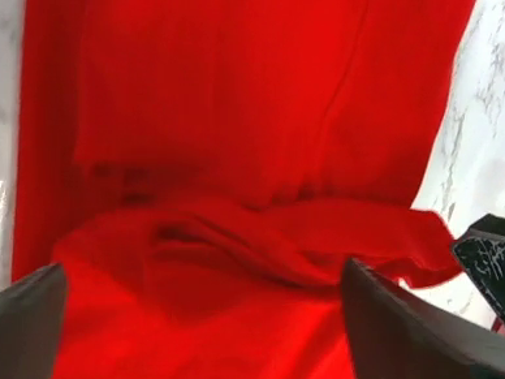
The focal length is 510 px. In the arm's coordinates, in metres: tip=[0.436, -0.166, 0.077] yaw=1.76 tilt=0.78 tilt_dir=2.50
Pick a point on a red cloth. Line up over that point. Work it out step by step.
Red cloth: at (238, 57)
Going straight down, the gripper lands at: (121, 221)
Error right in the image: about 0.058 m
Error up in the image: about 0.053 m
Image right, in the arm's axes = (cos(yaw), sin(yaw)) = (cos(1.76), sin(1.76)) = (-0.188, 0.982)
Image up, in the arm's axes = (-sin(yaw), cos(yaw)) = (-0.982, -0.188)
Move = error right * image right + error up * image up = 0.058 * (-0.188, 0.982) + 0.053 * (-0.982, -0.188) = (-0.063, 0.047) m
Target = tip + move = (0.436, -0.166) + (-0.063, 0.047) = (0.373, -0.119) m
Distance to move = sqrt((-0.063)^2 + 0.047^2) = 0.079 m
Lined up already (within 0.02 m)? 0.079 >= 0.02, so no
